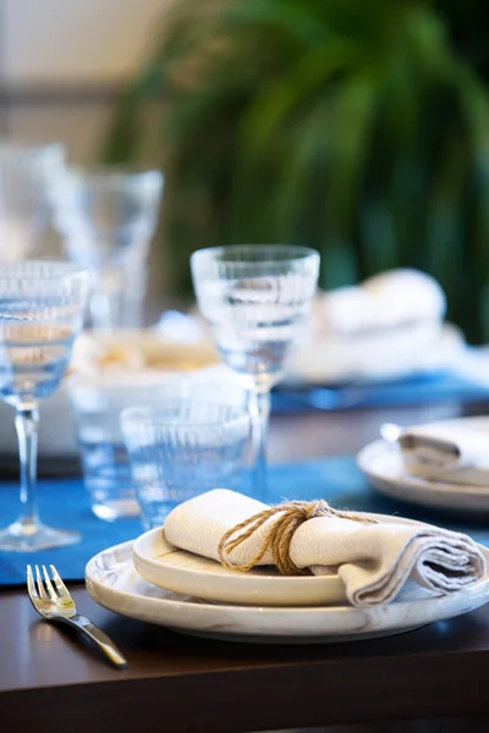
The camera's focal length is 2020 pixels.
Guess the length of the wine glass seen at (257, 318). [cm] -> About 18.3cm
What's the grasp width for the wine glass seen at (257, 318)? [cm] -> About 7.5cm
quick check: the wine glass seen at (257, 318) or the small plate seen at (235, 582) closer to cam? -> The small plate
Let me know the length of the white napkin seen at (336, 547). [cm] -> About 17.5cm
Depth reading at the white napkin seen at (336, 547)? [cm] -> About 111.1cm
